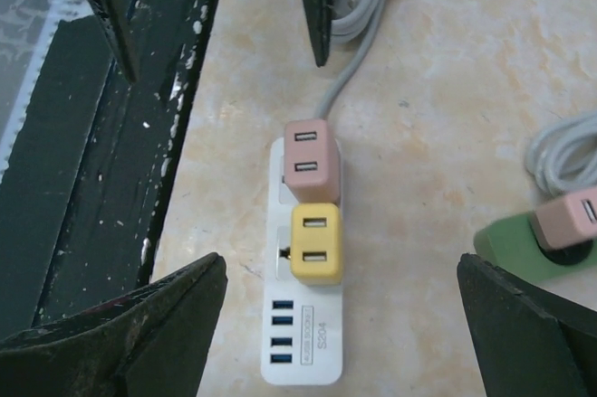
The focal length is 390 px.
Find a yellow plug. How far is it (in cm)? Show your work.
Position in the image: (315, 221)
Edge pixels: (316, 203), (316, 285)
Size in the image = 285 - 203 = 82 px
Actual size ~ 4.3 cm
Distance = focal length * actual size / size in the image = 390 * 4.3 / 82 = 20.5 cm
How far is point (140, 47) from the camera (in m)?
0.317
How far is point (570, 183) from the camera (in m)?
0.262
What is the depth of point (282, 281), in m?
0.242
